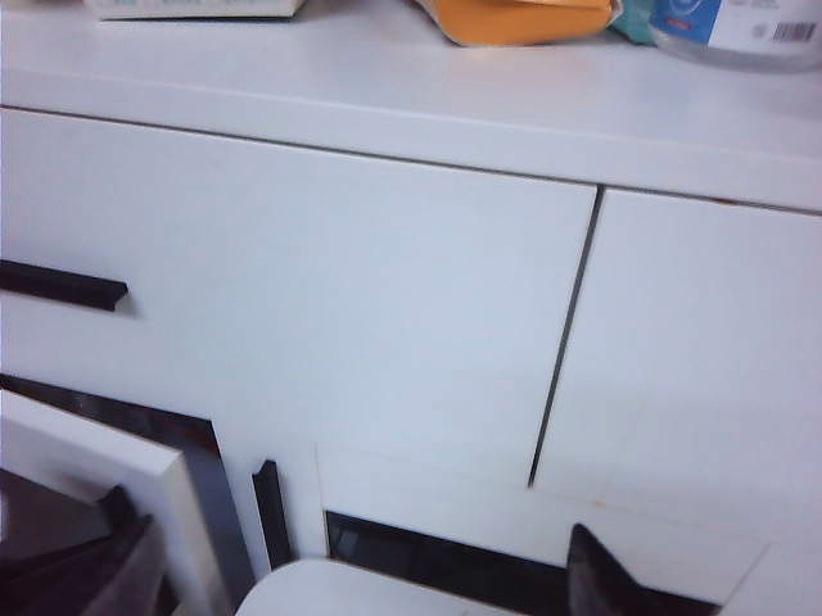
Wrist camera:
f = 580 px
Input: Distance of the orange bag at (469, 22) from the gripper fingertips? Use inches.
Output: approximately 9.8 inches
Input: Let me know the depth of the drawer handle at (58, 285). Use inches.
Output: approximately 11.9 inches
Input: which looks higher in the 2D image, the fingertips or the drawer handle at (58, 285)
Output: the drawer handle at (58, 285)
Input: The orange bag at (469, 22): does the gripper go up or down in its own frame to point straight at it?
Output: up
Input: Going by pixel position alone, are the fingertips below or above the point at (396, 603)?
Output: above
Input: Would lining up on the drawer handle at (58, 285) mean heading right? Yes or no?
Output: no
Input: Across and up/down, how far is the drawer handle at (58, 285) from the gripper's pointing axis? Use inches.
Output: left: 7.1 inches, down: 2.6 inches
